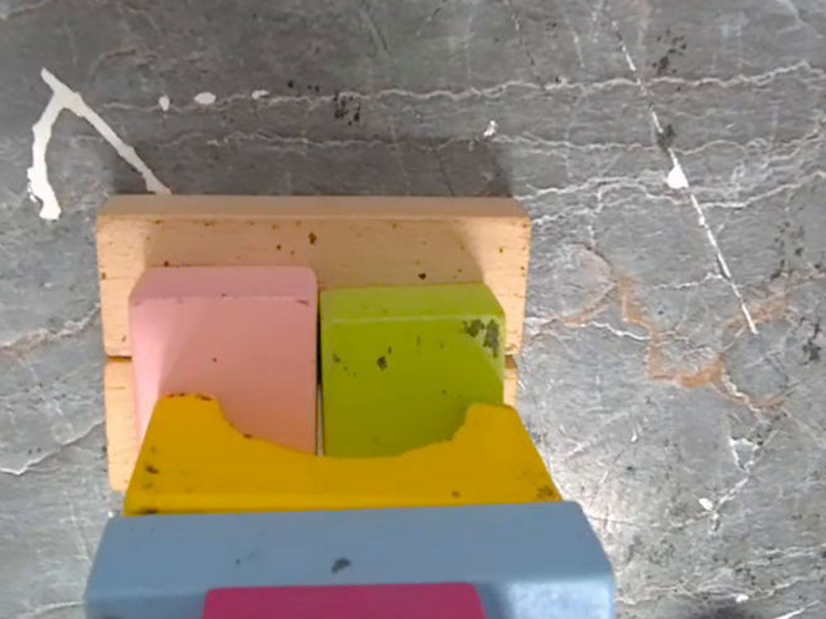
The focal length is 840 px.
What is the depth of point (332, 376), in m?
0.14
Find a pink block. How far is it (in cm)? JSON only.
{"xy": [224, 349], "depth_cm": 13.2}
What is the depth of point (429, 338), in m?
0.13
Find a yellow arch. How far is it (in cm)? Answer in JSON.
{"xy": [313, 472], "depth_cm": 11.4}
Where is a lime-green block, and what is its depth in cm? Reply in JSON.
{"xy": [413, 369], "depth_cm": 13.5}
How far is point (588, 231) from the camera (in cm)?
16.1
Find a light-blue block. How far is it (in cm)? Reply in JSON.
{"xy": [313, 548], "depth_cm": 9.9}
